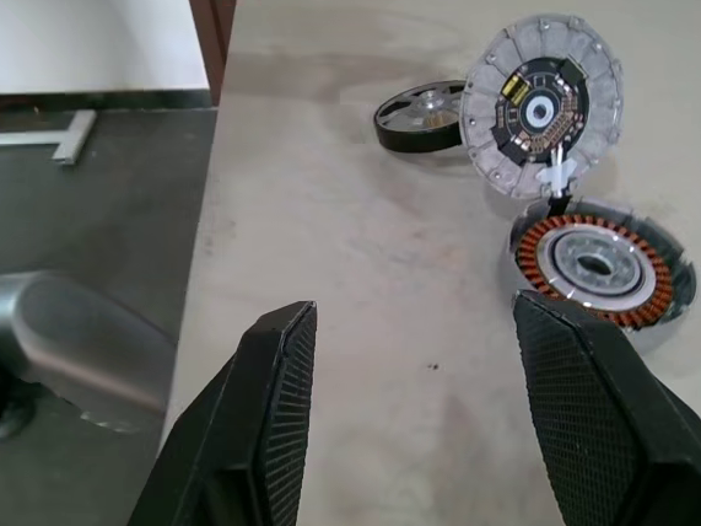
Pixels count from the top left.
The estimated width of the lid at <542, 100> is 3.4 inches.
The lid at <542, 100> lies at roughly 10.2 inches from the camera.
